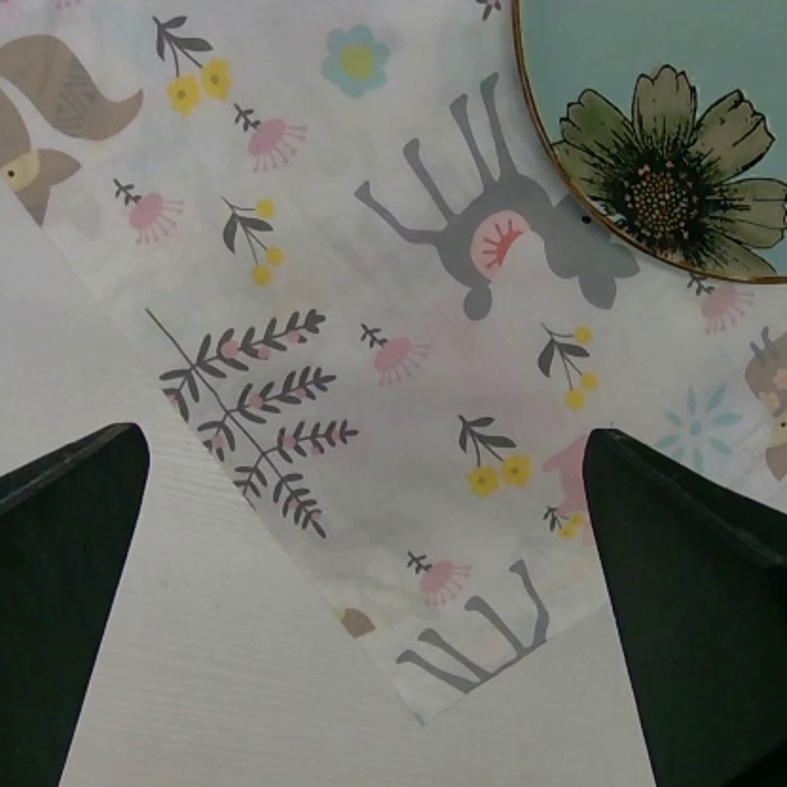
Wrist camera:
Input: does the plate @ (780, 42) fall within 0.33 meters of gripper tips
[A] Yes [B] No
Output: [A] Yes
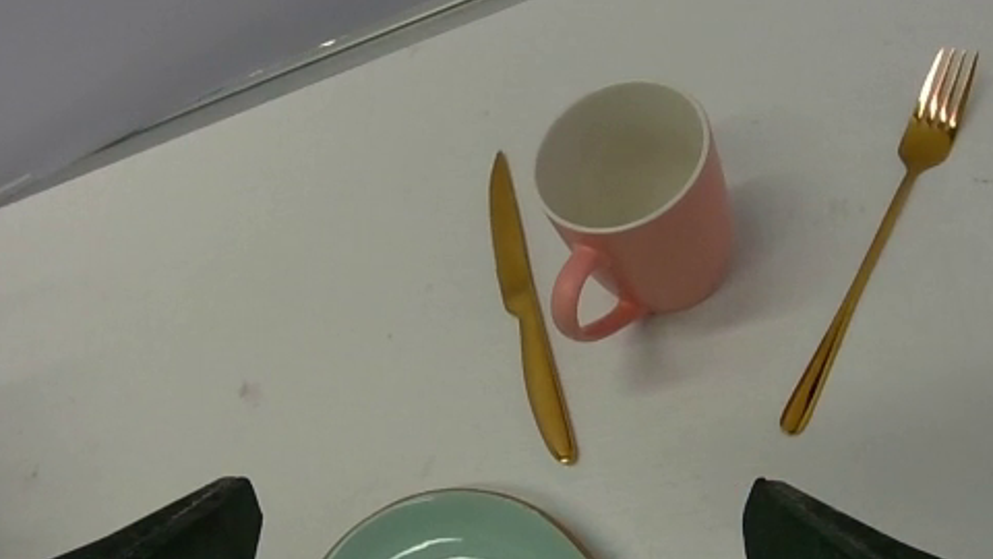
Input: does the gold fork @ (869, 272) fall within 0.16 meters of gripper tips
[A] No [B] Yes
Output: [A] No
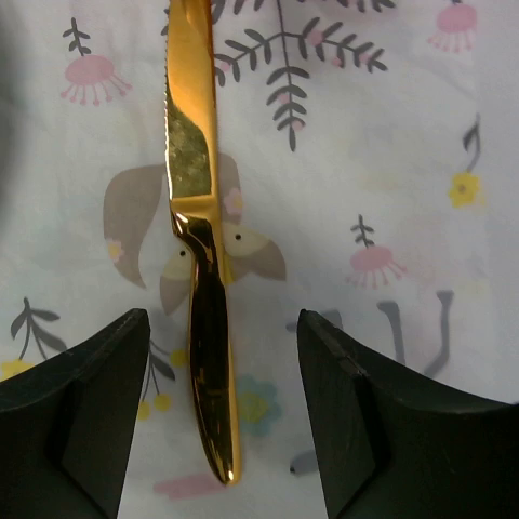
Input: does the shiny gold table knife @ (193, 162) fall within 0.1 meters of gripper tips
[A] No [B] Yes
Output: [B] Yes
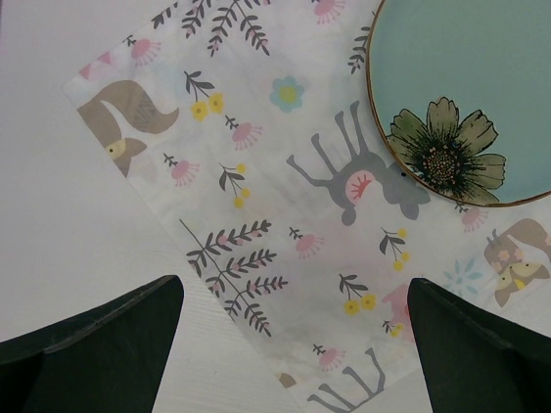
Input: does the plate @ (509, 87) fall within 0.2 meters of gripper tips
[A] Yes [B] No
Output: [B] No
